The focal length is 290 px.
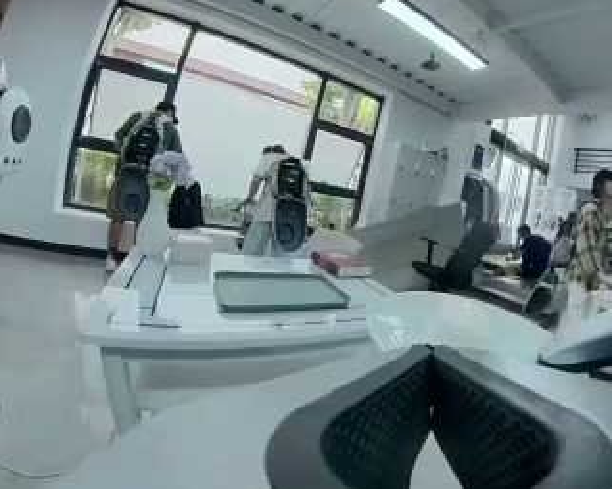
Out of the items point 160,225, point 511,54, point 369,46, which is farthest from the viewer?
point 369,46

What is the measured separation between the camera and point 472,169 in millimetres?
4429

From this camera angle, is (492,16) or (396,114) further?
(396,114)

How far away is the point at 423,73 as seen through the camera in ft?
10.91

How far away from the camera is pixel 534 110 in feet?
8.57

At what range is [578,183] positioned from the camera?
528.5 centimetres

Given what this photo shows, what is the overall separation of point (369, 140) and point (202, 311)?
3.86 metres

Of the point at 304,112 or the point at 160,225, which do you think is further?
the point at 304,112

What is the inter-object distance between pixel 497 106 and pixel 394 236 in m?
2.43

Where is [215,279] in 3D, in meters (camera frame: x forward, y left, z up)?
(0.865, 0.252, -0.096)

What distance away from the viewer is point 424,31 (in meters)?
1.84

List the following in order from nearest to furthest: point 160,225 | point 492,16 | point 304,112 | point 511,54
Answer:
point 160,225 → point 492,16 → point 511,54 → point 304,112

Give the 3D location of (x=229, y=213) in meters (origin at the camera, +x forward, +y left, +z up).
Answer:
(3.674, 0.922, 0.352)

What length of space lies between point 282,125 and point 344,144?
2.933 feet

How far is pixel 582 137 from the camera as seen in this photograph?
4999mm

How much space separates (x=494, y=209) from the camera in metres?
4.25

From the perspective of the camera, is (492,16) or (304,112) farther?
(304,112)

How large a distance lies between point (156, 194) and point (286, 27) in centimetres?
300.0

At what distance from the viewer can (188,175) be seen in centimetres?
96.4

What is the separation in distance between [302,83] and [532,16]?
2815mm

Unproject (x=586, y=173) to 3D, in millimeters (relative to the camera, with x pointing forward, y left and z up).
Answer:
(5070, -7223, 1789)

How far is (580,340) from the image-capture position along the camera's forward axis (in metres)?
0.12

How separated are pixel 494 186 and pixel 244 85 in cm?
419.5
